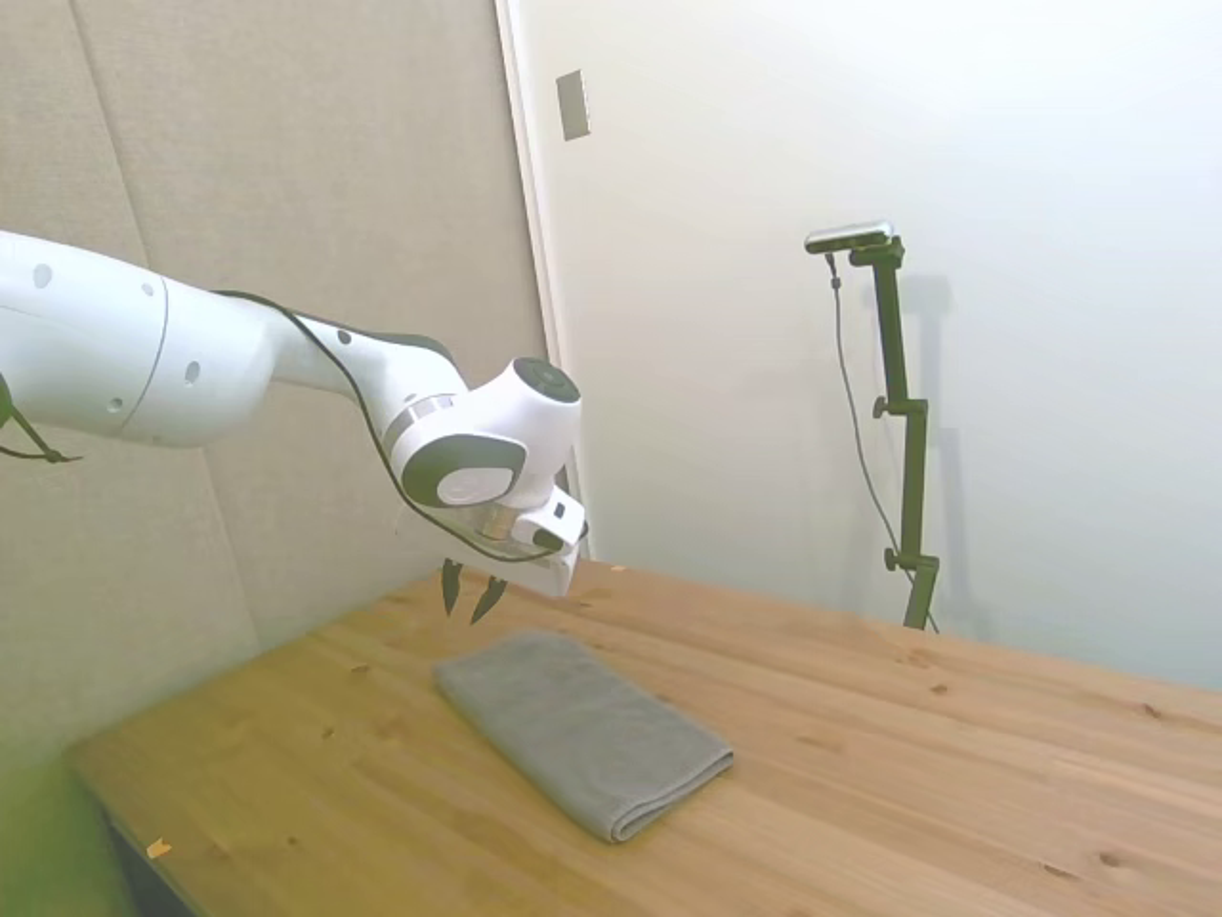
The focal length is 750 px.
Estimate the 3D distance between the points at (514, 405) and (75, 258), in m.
0.325
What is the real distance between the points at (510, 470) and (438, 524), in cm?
16.6
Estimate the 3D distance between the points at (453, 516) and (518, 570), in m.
0.091
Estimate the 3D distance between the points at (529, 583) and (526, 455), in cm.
19.4
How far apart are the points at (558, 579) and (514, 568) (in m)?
0.049
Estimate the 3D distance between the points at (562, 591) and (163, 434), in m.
0.437
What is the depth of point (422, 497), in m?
0.646
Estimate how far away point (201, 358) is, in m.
0.463
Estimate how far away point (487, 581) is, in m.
0.833
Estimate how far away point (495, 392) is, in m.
0.658
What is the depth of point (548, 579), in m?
0.806
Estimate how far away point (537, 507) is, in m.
0.743
